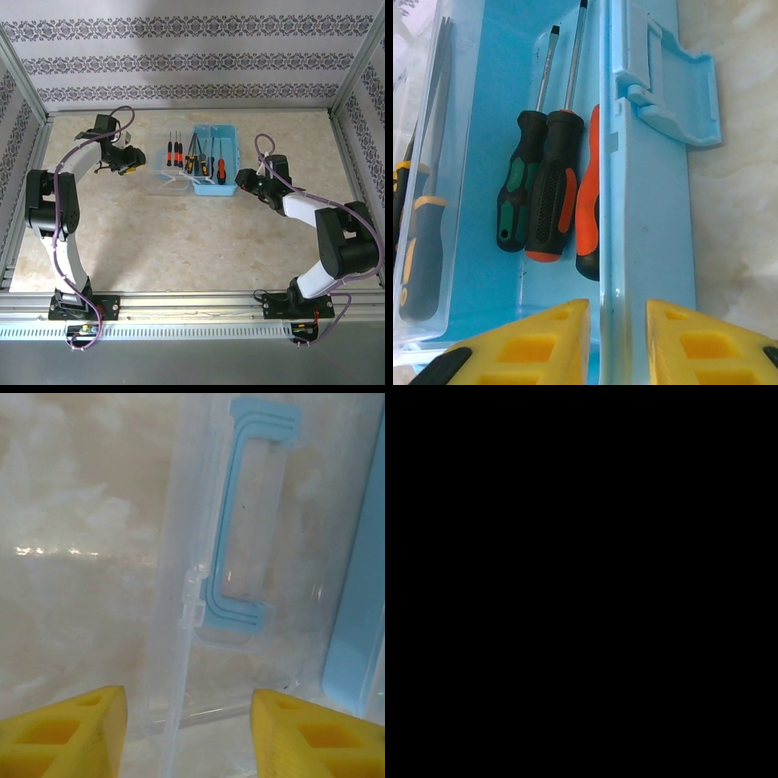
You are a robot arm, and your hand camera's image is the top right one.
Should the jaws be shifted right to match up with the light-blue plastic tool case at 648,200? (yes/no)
Yes
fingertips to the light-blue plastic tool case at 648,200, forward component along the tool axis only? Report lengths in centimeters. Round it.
4
